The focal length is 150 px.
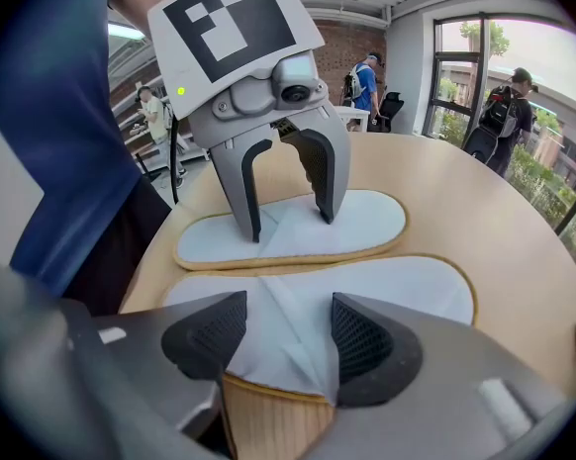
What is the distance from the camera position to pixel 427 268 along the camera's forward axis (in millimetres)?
102

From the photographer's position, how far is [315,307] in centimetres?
10.1

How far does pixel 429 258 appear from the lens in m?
0.106

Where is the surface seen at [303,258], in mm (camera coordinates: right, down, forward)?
(12, 24, 121)

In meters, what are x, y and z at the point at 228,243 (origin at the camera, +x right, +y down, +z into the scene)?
(-0.059, 0.014, 0.141)

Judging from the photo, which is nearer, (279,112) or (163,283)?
(279,112)

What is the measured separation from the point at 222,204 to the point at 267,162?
0.143 m

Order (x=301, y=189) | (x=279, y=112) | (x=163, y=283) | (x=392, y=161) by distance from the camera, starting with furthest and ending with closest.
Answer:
(x=392, y=161) > (x=301, y=189) > (x=163, y=283) > (x=279, y=112)

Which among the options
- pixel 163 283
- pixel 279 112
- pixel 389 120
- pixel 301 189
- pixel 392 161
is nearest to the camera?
pixel 279 112

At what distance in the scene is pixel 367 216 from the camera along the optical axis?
14.5cm

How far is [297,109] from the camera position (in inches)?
3.36

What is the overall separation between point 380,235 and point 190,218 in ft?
0.783

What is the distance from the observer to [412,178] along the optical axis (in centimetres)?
20.5

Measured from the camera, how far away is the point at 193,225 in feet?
0.558

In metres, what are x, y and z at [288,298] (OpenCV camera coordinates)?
(0.000, 0.051, 0.106)

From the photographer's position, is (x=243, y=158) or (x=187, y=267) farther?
(x=187, y=267)

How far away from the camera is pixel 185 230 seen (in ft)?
0.541

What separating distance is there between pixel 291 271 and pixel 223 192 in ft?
0.592

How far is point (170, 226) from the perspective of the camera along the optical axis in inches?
7.36

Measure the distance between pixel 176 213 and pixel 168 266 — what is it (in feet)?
0.347

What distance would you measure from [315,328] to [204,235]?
0.141 m

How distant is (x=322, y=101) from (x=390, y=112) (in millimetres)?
2857

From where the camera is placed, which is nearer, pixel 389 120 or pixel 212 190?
pixel 212 190
